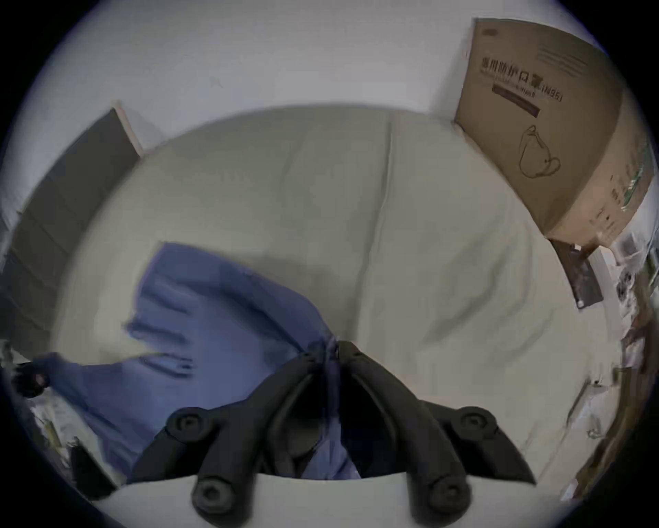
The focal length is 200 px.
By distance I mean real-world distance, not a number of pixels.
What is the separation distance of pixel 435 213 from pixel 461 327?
0.539ft

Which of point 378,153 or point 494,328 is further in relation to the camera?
point 378,153

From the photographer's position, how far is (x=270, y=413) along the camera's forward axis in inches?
1.94

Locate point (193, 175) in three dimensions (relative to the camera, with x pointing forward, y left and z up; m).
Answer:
(0.341, 0.306, 0.199)

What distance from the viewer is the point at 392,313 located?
0.184 meters

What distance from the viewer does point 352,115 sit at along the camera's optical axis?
0.487 m

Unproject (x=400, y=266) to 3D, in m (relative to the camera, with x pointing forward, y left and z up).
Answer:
(0.210, -0.080, -0.003)

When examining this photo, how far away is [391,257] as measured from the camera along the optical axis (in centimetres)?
21.6

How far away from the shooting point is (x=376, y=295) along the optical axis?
0.194m

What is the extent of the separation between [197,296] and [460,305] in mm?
297

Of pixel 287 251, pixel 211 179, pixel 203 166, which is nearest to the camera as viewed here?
pixel 287 251

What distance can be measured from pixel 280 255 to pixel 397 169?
0.848 ft

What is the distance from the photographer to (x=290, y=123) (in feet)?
1.476

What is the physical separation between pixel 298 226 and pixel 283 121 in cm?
44.3

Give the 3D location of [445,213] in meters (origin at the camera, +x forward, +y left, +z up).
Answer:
(0.255, -0.176, 0.076)

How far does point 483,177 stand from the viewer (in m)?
0.324

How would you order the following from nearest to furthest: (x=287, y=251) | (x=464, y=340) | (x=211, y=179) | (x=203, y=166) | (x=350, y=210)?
(x=464, y=340) → (x=287, y=251) → (x=350, y=210) → (x=211, y=179) → (x=203, y=166)

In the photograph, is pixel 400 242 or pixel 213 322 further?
pixel 400 242

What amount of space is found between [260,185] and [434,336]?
326 mm

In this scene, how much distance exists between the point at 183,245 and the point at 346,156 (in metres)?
0.320

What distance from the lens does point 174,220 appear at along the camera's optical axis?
0.884 feet

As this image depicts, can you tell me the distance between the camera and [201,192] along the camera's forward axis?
30.1 cm
